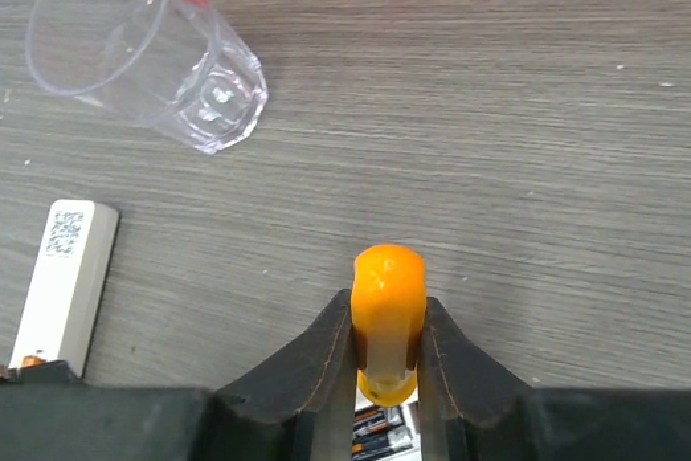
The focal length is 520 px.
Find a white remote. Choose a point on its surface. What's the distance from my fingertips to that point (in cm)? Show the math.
Where the fingertips would meet: pixel (386, 307), depth ≈ 14.9 cm
White remote: pixel (69, 274), depth ≈ 29.0 cm
Ahead = object depth − fingertip depth = 29.0 − 14.9 = 14.1 cm
Right of the fingertips ≈ -18.2 cm
Down from the fingertips ≈ -0.1 cm
Total distance = √(ahead² + right² + down²) = √(14.1² + (-18.2)² + (-0.1)²) = 23.0 cm
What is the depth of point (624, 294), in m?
0.212
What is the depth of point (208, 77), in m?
0.251
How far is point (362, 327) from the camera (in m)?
0.117
